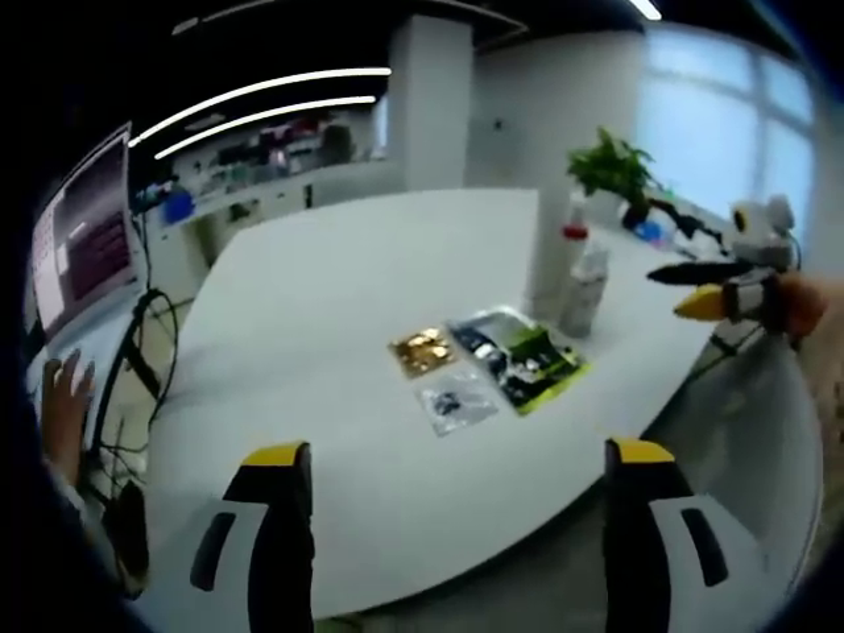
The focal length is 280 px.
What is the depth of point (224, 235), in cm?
224.7
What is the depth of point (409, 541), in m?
0.159
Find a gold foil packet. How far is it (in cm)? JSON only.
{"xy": [426, 350], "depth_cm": 32.8}
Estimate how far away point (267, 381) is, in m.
0.273
